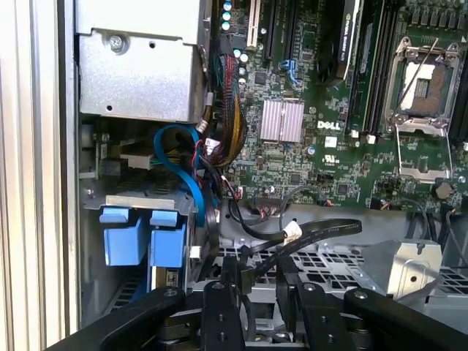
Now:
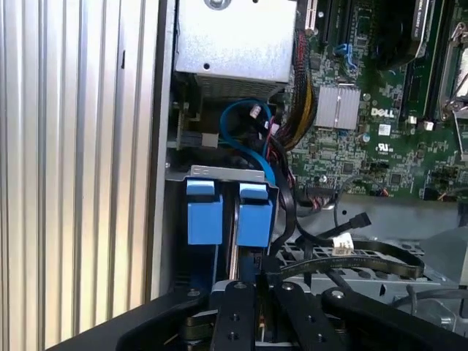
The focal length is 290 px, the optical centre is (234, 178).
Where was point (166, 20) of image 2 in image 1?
[65, 68]
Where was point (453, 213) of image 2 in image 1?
[402, 220]
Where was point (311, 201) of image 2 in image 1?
[258, 210]
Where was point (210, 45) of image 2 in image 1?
[112, 88]
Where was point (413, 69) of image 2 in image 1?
[357, 84]
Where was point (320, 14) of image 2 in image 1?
[263, 31]
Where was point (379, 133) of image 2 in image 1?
[326, 145]
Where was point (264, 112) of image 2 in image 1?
[190, 136]
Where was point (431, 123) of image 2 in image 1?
[374, 137]
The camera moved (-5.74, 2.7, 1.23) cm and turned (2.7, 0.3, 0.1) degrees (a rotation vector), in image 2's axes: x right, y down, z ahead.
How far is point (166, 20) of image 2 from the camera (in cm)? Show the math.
Match in image 1: (65, 68)
Lens distortion: small
With the camera's turn undone = (65, 68) rotated by (-2.7, -0.3, -0.1) degrees = (66, 83)
Shift in x = 66 - 166 = -100 px
Pixels from centre = 66 - 234 = -168 px
Depth = (focal length × move right - pixels from centre × move ahead) / shift = (290 × (-5.74) - (-168) × 1.23) / (-100) = (-1664.6 - (-206.64)) / (-100) = -1457.96 / (-100) = 14.6 cm
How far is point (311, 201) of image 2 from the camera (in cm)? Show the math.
Match in image 1: (258, 210)
Lens distortion: small
With the camera's turn undone = (258, 210) rotated by (-2.7, -0.3, -0.1) degrees = (257, 224)
Shift in x = 257 - 311 = -54 px
Pixels from centre = 257 - 234 = 23 px
Depth = (focal length × move right - pixels from centre × move ahead) / shift = (290 × (-5.74) - 23 × 1.23) / (-54) = (-1664.6 - 28.29) / (-54) = -1692.89 / (-54) = 31.3 cm
